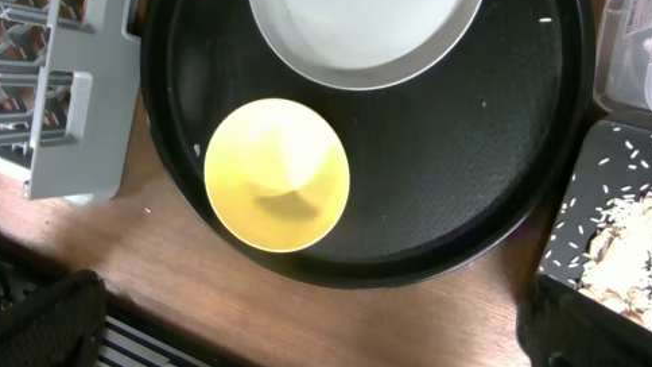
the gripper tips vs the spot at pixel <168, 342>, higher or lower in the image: higher
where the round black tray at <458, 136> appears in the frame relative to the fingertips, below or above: above
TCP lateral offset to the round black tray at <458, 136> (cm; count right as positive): +11.6
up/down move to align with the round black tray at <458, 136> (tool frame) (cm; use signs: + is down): +7.4
